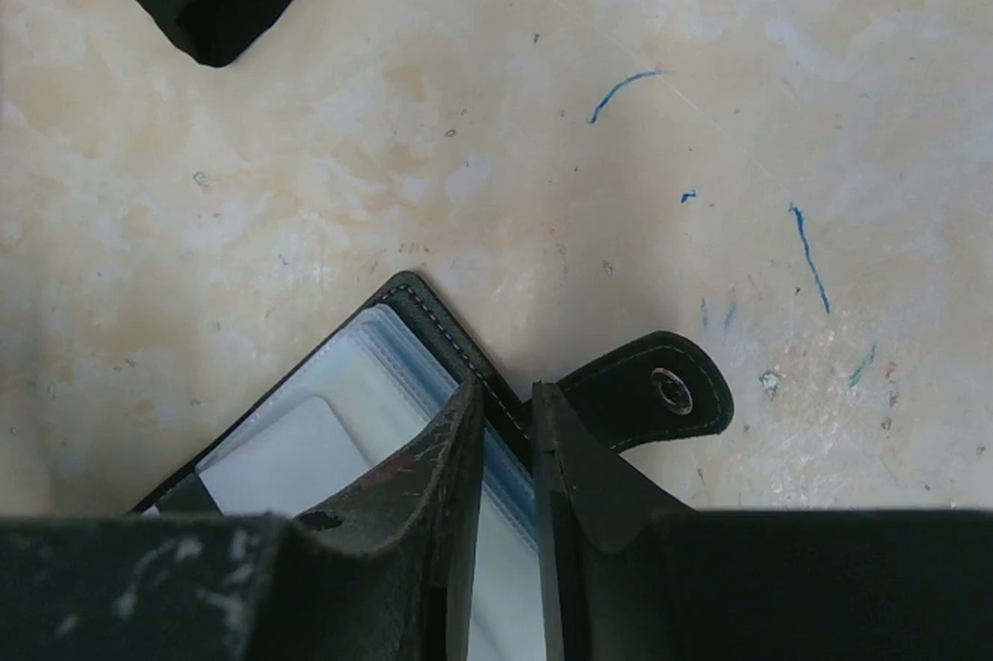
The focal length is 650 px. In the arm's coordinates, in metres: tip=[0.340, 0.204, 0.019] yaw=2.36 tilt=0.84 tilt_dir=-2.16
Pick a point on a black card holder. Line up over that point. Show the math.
Black card holder: at (646, 395)
Where the gripper would land: (514, 391)
Gap right in the picture ≈ 0.032 m
Gap up in the picture ≈ 0.001 m
Picture right, in the arm's axes = (cos(yaw), sin(yaw)) = (cos(2.36), sin(2.36)) = (-0.710, 0.704)
Picture up, in the arm's axes = (-sin(yaw), cos(yaw)) = (-0.704, -0.710)
Move = gap right × picture right + gap up × picture up = 0.032 × (-0.710, 0.704) + 0.001 × (-0.704, -0.710) = (-0.023, 0.022) m
Goal = tip + move = (0.340, 0.204) + (-0.023, 0.022) = (0.317, 0.226) m
Distance to move = √((-0.023)² + 0.022²) = 0.032 m
Lined up already (within 0.02 m)? 0.032 ≥ 0.02, so no
